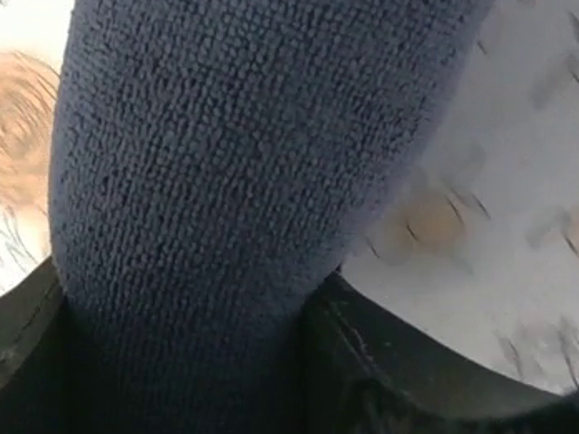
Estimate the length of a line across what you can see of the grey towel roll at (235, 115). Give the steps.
Real span ≈ 4.9 cm
Edge pixels: (67, 48), (401, 182)
Span in pixels = √((401 − 67)² + (182 − 48)²) = 360 px
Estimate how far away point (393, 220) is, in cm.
15.3
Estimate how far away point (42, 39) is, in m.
0.167
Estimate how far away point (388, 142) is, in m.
0.093
